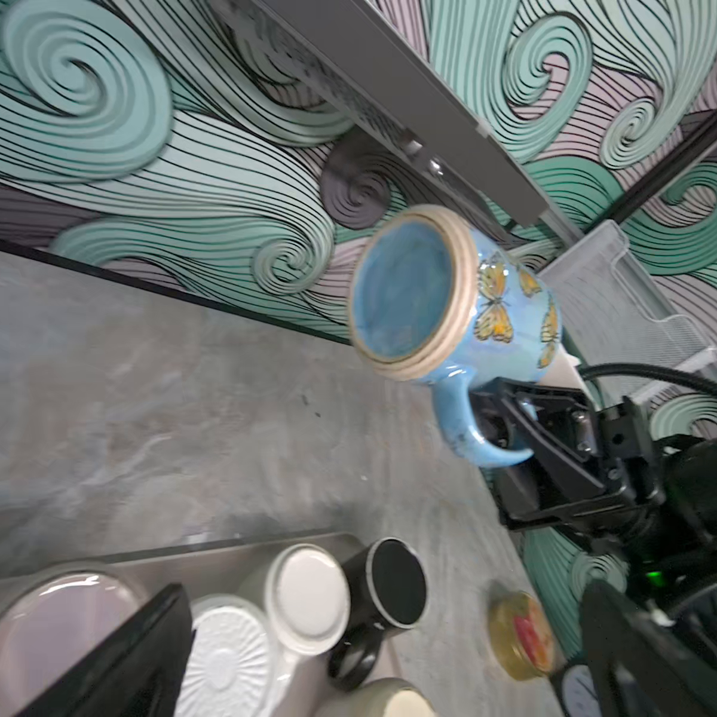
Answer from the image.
[request] Are both of these false from the camera's view: 'the handle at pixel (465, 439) is left of the gripper' and 'the gripper is right of the handle'?
[reply] Yes.
[request] If the gripper was sweeping rightward in the camera view to line up with the handle and stopped now, which describes its error, stopped short or overshot?
[reply] Stopped short.
